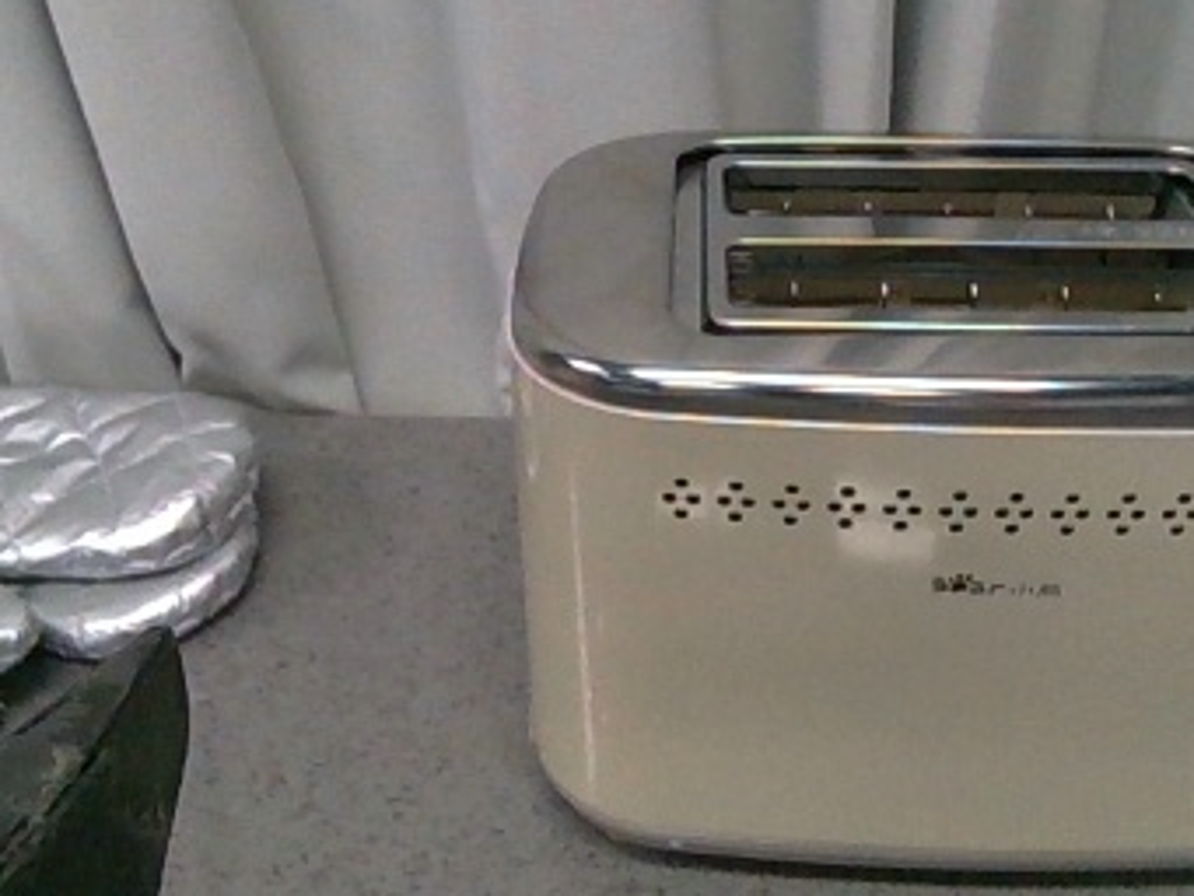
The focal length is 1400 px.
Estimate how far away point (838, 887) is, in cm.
41.1
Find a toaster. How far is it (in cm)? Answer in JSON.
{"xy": [978, 484], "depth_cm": 32.7}
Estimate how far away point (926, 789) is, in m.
0.381
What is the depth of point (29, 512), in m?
0.511
